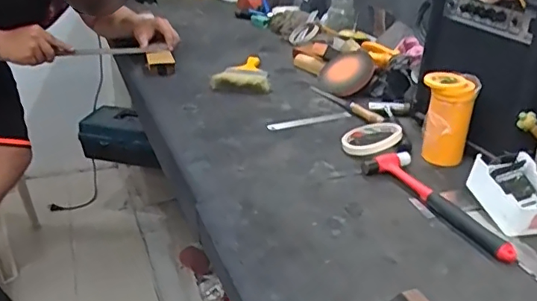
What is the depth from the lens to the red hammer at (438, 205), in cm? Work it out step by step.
Edges: (363, 162), (517, 260)
True size parallel to the image plane ≈ 24.2 cm
Apparent size = √((517 − 363)² + (260 − 162)²) = 183 px
Focal length ≈ 540 px
Depth = focal length × true size ÷ apparent size = 540 × 24.2 ÷ 183 = 71.4 cm
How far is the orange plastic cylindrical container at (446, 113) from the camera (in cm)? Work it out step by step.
Edges: (451, 72), (448, 167)
True size parallel to the image plane ≈ 14.6 cm
Apparent size = √((451 − 448)² + (167 − 72)²) = 95 px
Depth = focal length × true size ÷ apparent size = 540 × 14.6 ÷ 95 = 83.0 cm
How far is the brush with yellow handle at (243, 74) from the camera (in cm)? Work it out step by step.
Edges: (210, 79), (270, 84)
True size parallel to the image plane ≈ 12.9 cm
Apparent size = √((270 − 210)² + (84 − 79)²) = 60 px
Depth = focal length × true size ÷ apparent size = 540 × 12.9 ÷ 60 = 116.1 cm
